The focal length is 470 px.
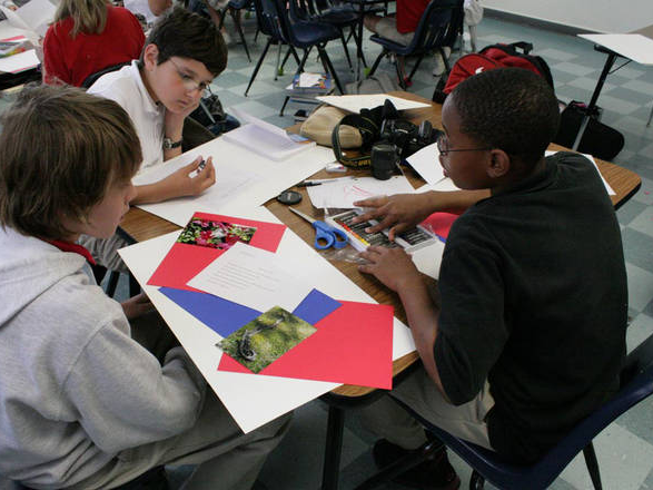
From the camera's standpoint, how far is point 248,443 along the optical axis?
1.05 meters

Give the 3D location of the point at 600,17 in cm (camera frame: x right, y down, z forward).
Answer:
(315, -262, 548)

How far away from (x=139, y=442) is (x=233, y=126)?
174cm

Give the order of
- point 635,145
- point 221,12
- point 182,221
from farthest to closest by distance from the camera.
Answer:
point 221,12, point 635,145, point 182,221

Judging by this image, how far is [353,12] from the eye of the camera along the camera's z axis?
4333mm

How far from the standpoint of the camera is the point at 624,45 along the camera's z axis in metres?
2.73

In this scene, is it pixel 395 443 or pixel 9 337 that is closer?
pixel 9 337

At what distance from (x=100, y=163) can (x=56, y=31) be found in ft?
5.48

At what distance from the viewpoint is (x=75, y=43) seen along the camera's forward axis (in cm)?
202

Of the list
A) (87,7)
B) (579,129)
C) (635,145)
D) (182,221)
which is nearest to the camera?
(182,221)

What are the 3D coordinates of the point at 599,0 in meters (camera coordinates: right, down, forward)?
(3.10, -2.78, 5.42)

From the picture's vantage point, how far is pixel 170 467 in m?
1.45

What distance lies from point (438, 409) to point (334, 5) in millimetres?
4902

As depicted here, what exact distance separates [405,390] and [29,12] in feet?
9.97

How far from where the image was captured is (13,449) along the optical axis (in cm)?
74

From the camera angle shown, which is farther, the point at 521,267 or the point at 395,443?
the point at 395,443

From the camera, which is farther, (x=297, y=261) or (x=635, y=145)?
(x=635, y=145)

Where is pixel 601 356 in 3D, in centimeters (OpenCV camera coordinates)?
(52, 21, 89)

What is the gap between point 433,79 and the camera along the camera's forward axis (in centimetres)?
447

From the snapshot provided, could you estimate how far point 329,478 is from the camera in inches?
42.7

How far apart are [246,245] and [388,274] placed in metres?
0.35

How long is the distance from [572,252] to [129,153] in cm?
79

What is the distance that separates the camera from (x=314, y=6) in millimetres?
4472
